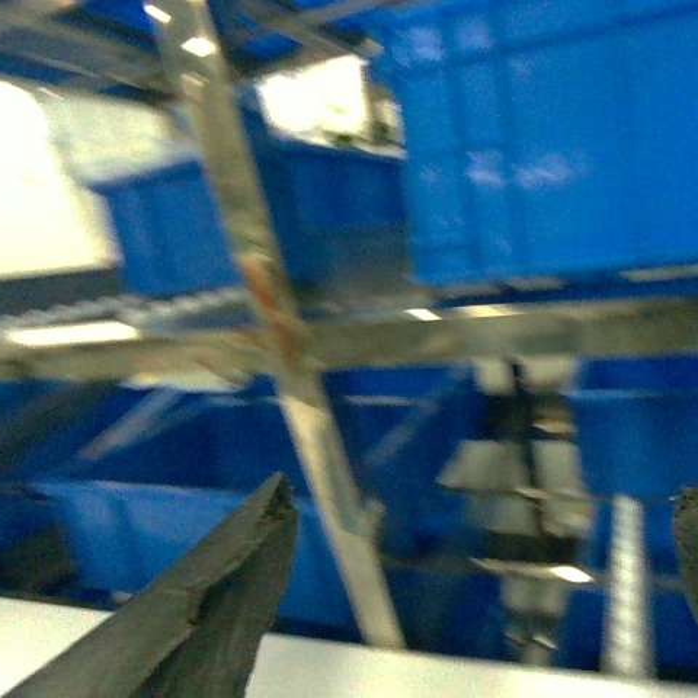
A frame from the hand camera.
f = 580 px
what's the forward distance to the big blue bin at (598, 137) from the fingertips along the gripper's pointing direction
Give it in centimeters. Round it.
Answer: roughly 28 cm
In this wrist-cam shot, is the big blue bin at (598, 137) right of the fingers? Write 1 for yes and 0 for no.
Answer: 1
